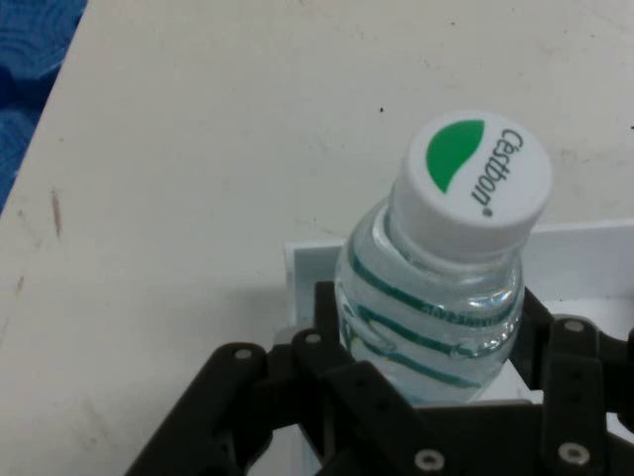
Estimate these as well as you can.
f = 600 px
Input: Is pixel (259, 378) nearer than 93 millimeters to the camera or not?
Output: No.
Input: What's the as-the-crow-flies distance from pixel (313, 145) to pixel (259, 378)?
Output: About 255 millimeters.
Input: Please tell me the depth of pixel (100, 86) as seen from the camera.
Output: About 410 millimeters.
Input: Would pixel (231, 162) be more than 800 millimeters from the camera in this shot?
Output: No.
